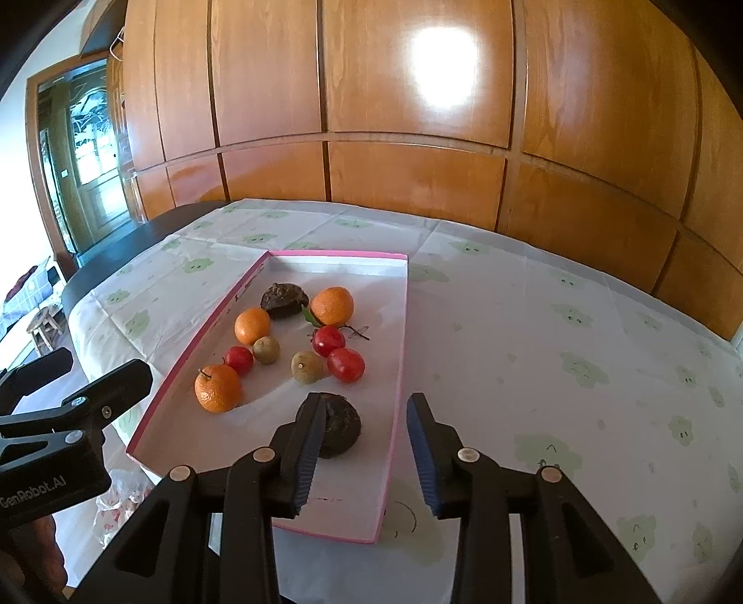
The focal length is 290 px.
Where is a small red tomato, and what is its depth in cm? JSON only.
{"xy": [347, 364], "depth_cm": 22.3}
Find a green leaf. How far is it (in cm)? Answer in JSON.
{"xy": [310, 317], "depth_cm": 27.8}
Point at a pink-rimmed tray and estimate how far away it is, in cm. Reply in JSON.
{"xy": [176, 433], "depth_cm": 19.0}
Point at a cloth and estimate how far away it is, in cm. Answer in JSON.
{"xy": [548, 361], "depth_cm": 25.2}
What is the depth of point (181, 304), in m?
0.33
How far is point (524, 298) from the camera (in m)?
0.33
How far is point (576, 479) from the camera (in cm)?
15.6
